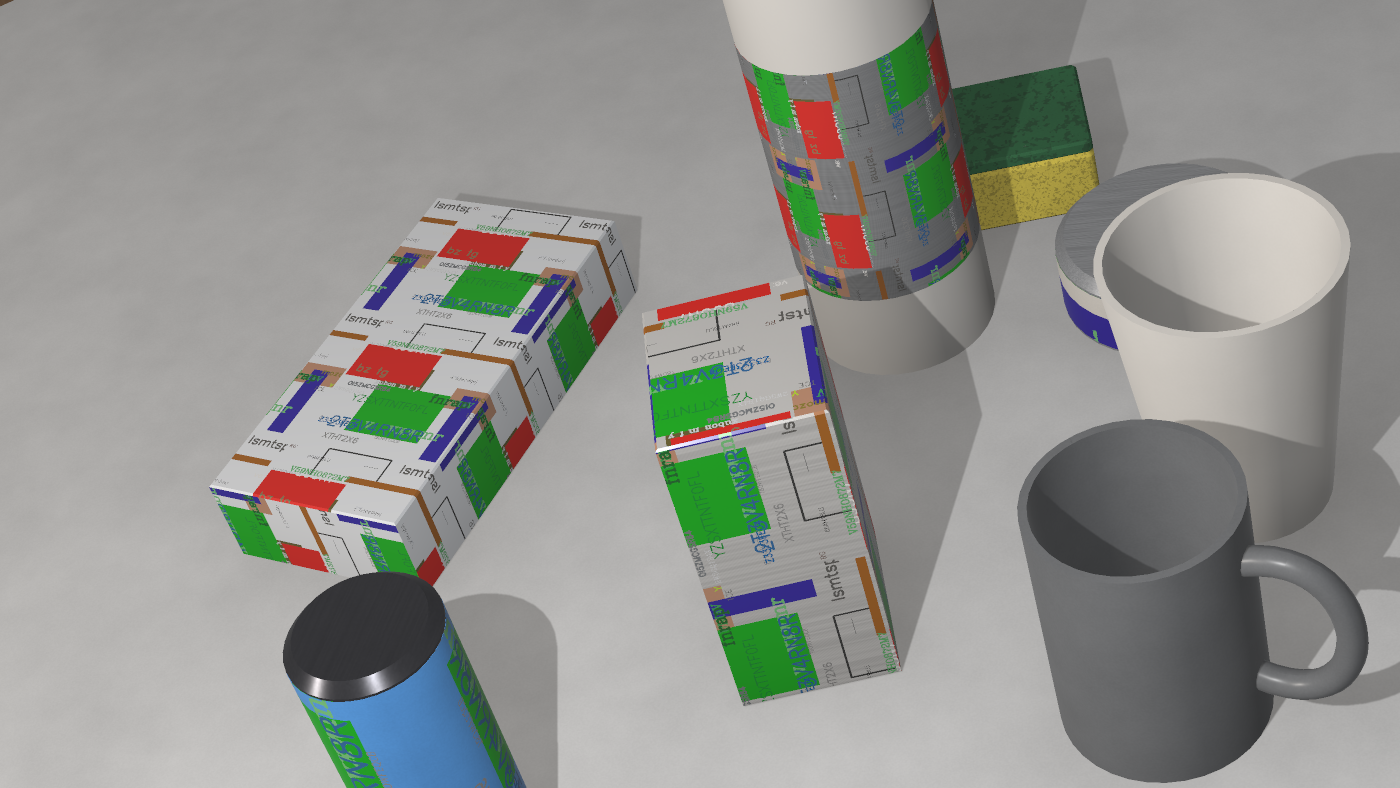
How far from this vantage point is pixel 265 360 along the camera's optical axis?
111.0 cm

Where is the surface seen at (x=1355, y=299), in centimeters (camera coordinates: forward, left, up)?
(97.3, -25.6, 3.7)

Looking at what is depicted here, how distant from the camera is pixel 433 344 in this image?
1.02 m

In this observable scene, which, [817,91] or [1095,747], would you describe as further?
[817,91]

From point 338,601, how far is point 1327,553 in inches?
13.76

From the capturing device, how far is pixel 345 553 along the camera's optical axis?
980 millimetres

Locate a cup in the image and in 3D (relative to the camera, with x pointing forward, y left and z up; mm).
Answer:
(1235, 282), at (895, -192, 40)

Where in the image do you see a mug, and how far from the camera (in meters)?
(1177, 630), 0.776 meters

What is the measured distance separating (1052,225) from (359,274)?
31.8cm

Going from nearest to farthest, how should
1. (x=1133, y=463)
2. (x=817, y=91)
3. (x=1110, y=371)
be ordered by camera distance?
(x=1133, y=463) < (x=817, y=91) < (x=1110, y=371)

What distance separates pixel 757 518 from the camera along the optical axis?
2.731 feet

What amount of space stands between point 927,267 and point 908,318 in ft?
0.08

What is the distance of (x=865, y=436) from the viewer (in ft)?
3.22

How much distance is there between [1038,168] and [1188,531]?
242 millimetres

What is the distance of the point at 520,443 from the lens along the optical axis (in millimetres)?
1018

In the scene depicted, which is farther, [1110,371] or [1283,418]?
[1110,371]

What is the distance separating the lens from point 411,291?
105.3cm

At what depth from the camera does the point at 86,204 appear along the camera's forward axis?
123.8cm

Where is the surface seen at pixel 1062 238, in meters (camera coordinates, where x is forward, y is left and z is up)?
(0.988, -0.144, 0.062)
